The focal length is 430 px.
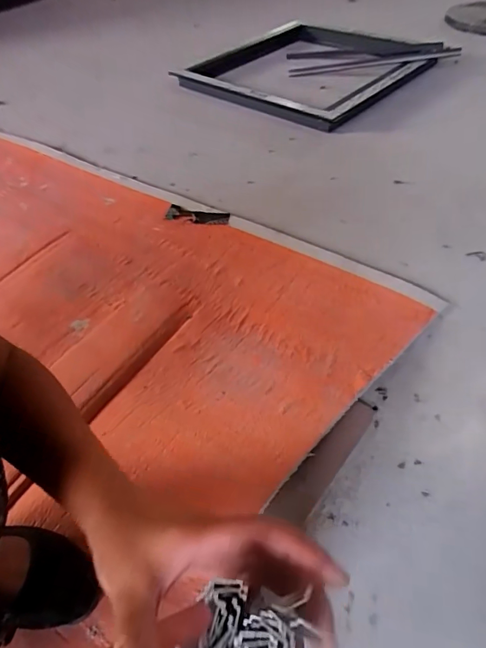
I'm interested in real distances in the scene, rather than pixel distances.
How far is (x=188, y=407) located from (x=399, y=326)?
1.257ft

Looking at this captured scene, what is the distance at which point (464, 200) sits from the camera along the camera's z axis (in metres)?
1.04

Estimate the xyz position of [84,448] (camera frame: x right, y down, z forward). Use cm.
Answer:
(-12.2, 9.6, 32.8)

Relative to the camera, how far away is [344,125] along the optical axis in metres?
1.30

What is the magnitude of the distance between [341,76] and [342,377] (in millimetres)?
1363

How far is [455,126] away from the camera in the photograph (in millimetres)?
1197

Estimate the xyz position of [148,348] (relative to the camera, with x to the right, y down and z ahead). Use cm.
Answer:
(-16.1, 4.2, 72.7)

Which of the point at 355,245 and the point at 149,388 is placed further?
the point at 355,245

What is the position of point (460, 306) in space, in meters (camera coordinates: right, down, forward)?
(0.404, -0.032, 0.791)

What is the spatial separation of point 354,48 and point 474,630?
184.4cm

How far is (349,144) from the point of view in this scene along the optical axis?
4.252 ft

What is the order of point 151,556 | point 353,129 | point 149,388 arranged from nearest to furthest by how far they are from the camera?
point 151,556 → point 149,388 → point 353,129

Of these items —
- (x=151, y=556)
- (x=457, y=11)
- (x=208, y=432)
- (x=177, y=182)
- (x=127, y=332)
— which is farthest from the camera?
(x=457, y=11)

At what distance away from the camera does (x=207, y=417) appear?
62.6 centimetres

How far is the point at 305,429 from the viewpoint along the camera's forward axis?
585mm

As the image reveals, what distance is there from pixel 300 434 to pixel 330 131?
1.05 m

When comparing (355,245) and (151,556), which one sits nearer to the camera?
(151,556)

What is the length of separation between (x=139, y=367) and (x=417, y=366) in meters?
0.45

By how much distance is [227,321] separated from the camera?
777 mm

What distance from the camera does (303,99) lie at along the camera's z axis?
138.7cm

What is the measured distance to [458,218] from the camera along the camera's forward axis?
978mm

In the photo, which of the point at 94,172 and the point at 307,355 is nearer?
the point at 307,355

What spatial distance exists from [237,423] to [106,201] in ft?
2.44
